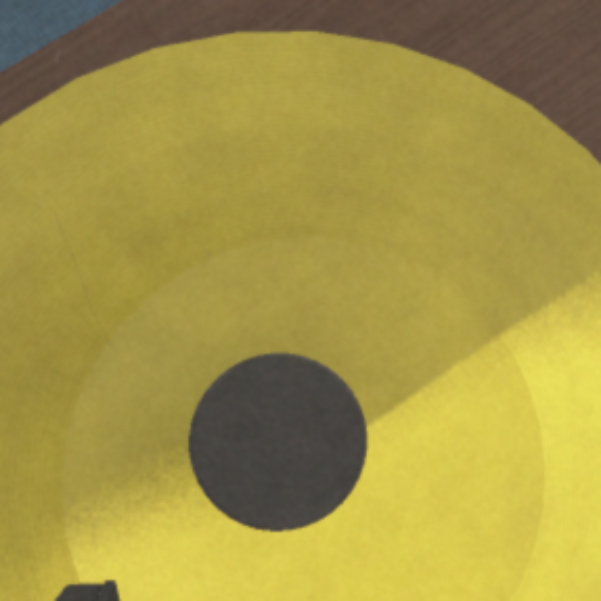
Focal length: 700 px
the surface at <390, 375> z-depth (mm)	214
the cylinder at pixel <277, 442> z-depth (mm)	141
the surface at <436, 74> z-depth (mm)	211
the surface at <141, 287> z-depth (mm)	207
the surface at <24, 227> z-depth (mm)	196
